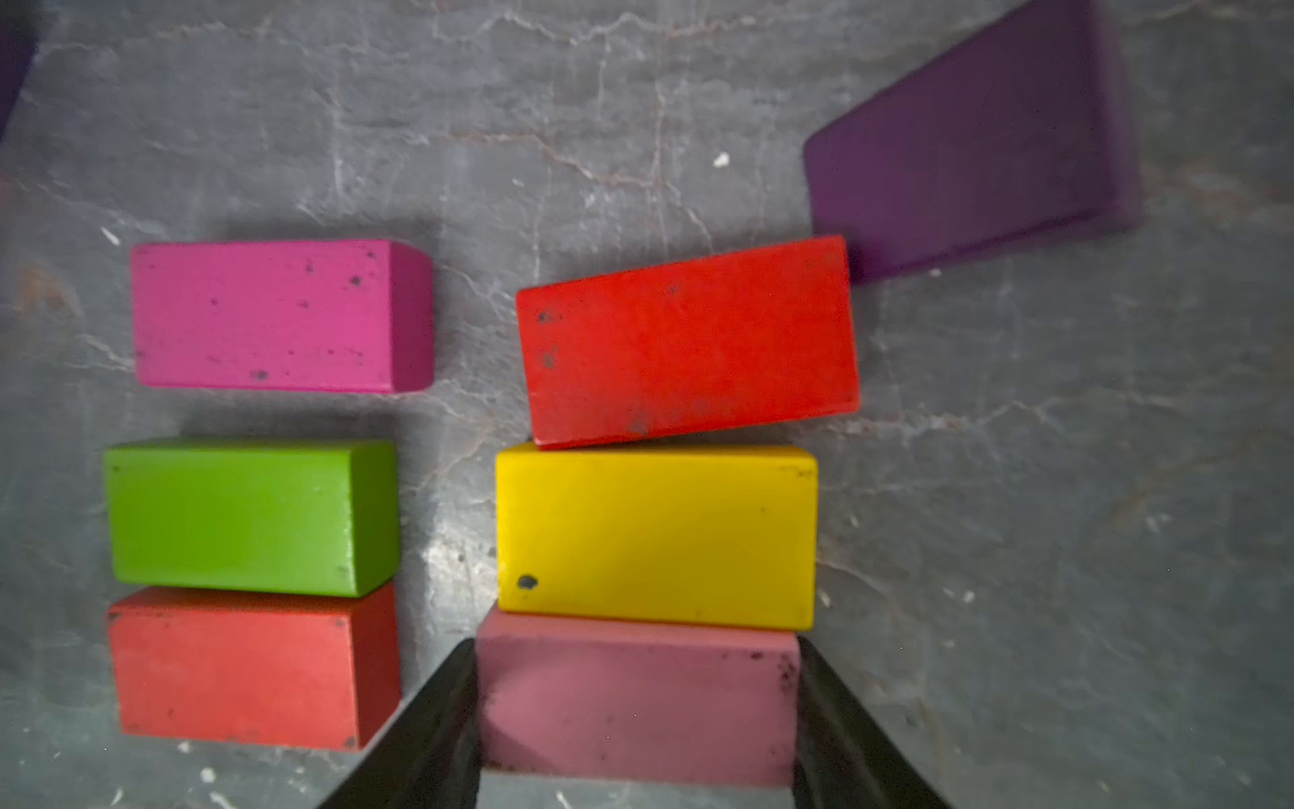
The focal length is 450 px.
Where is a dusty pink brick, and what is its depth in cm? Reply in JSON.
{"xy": [637, 706], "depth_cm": 8.4}
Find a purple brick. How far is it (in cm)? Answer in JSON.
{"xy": [966, 140], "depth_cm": 7.0}
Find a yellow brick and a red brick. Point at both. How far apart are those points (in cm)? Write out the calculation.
Yellow brick: pixel (658, 536), depth: about 8.4 cm
Red brick: pixel (689, 339), depth: about 8.2 cm
Gap in the image plane: about 3.4 cm
Depth gap = 8.4 - 8.2 = 0.2 cm
Distance = sqrt(gap in the image plane^2 + depth gap^2) = sqrt(3.4^2 + 0.2^2) = 3.4 cm
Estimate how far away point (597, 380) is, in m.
0.085
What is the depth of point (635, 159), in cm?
9.5
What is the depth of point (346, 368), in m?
0.090
